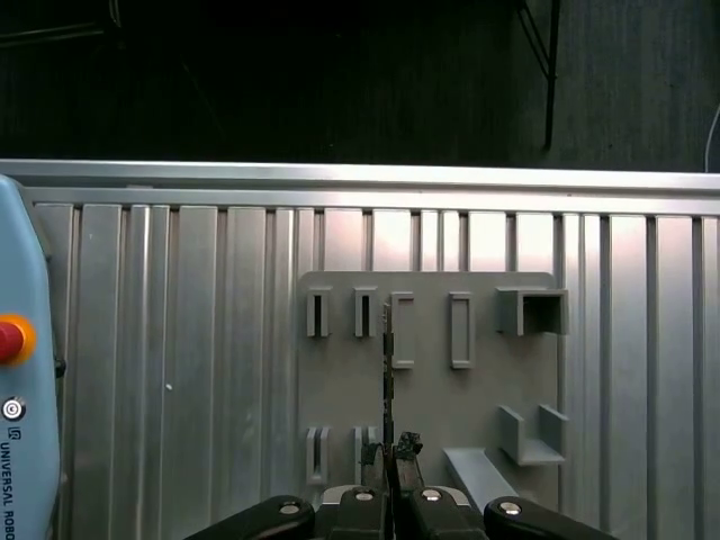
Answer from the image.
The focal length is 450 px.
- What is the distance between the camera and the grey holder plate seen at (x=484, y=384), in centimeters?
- 35.6 centimeters
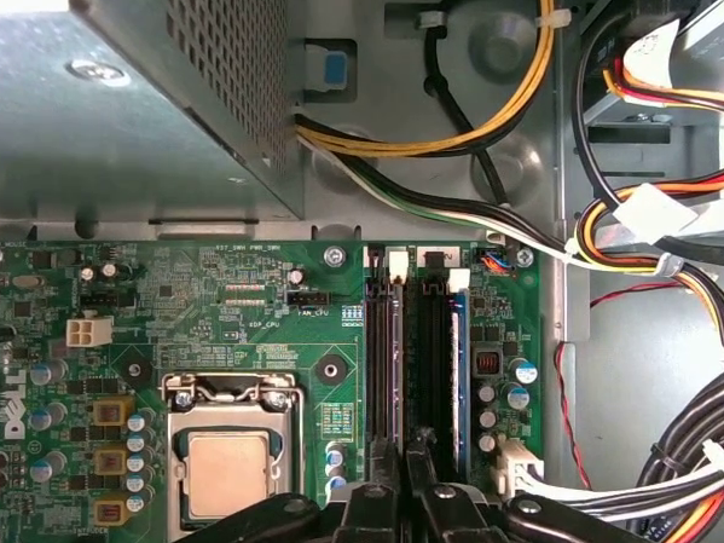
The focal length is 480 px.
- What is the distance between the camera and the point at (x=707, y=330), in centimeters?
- 19.5 centimeters
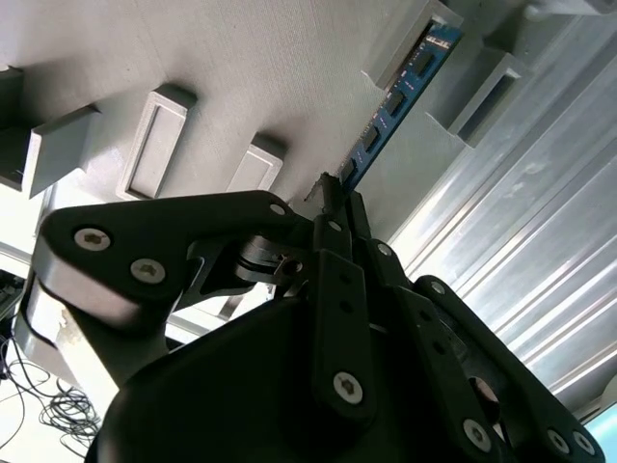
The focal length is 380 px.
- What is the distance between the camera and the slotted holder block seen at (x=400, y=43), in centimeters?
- 14.2 centimeters
